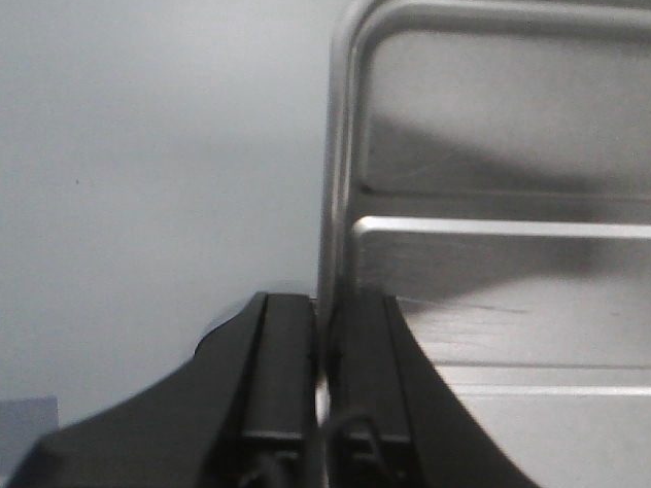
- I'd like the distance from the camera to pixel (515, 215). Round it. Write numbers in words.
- thirteen centimetres
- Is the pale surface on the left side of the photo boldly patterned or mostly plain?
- It is mostly plain, with only a few tiny dark specks.
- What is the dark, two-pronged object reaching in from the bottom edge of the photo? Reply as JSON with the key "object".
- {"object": "gripper"}
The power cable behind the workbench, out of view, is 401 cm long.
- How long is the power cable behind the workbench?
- The power cable behind the workbench is 401 cm long.
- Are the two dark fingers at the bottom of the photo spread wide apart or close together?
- Close together
